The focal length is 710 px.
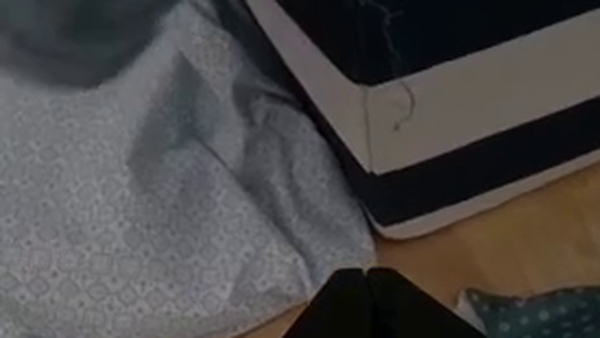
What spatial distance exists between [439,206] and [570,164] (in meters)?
0.072

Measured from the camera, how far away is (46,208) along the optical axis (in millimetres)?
277

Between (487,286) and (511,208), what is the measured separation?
4.2cm

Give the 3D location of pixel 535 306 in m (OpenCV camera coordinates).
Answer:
(0.093, 0.054, 0.278)

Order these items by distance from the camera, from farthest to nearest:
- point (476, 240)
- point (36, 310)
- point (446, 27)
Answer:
point (476, 240) > point (36, 310) > point (446, 27)

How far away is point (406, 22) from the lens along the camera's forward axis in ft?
0.517

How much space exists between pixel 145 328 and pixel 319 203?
0.089m

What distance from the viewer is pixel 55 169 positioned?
0.950ft

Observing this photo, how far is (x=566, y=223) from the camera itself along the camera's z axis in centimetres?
33.4

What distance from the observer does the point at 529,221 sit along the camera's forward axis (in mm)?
337

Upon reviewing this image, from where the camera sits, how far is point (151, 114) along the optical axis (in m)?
0.309

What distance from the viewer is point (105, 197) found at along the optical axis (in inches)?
10.97

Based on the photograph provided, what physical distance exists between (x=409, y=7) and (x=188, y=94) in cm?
18.3

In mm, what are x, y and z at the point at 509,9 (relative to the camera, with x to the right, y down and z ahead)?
(49, -37, 167)

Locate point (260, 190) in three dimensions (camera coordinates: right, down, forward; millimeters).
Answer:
(-17, 9, 302)

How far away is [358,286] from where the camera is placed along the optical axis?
0.318 feet

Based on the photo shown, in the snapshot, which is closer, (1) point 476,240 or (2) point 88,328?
(2) point 88,328

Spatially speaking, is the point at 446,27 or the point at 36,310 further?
the point at 36,310

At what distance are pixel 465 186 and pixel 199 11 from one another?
0.426 feet

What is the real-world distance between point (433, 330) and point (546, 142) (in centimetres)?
21.2

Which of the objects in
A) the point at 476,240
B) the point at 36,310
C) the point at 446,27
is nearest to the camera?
the point at 446,27

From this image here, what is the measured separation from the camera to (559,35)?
19.2cm

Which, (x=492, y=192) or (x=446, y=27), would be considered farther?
(x=492, y=192)
